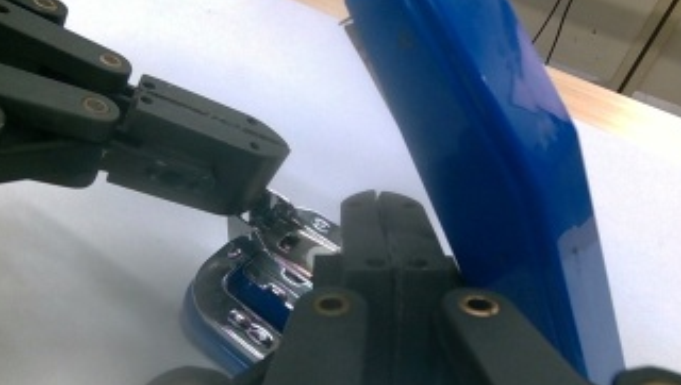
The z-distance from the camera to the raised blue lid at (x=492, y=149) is 7 cm.
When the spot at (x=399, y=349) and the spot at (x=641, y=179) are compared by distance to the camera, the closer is the spot at (x=399, y=349).
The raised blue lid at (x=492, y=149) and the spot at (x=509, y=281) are 2 cm apart.
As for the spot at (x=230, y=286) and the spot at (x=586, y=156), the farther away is the spot at (x=586, y=156).
